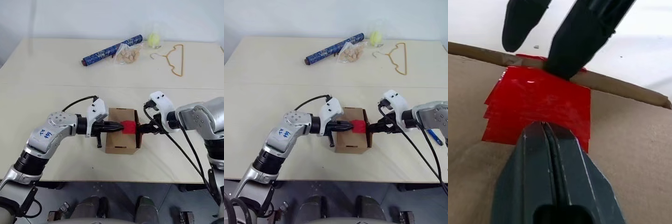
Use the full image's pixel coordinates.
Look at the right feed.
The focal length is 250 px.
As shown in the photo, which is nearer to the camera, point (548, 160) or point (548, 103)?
point (548, 160)

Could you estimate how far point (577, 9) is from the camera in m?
0.13

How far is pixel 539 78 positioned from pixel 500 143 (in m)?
0.04

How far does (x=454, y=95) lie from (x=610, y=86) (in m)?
0.08

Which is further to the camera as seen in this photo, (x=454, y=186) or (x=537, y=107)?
(x=537, y=107)

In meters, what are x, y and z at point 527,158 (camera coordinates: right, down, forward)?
(-0.009, 0.012, 0.066)

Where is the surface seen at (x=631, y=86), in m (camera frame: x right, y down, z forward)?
(0.038, -0.013, 0.139)

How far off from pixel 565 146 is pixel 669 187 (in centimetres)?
5.7

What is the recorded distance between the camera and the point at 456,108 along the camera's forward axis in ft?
0.35

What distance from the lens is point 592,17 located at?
0.13 meters

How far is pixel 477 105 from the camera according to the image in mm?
110

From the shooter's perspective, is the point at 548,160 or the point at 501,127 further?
the point at 501,127

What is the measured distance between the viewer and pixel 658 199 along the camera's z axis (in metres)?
0.10

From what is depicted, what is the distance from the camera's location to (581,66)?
141 mm

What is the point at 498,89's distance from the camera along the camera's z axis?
4.65 inches

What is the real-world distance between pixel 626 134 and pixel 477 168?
0.07 m

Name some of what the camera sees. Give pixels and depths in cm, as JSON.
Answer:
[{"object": "red tape", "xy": [539, 111], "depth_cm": 11.4}]

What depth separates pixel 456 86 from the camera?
0.378 feet
